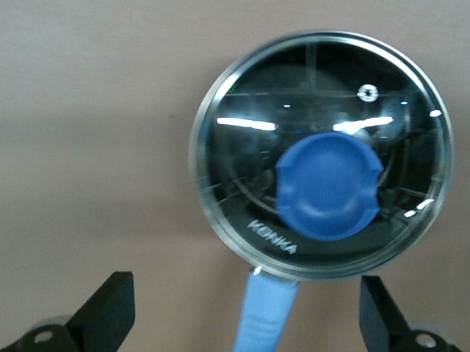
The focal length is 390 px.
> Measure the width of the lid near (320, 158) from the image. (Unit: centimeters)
17
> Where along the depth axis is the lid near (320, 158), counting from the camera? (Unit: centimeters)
21
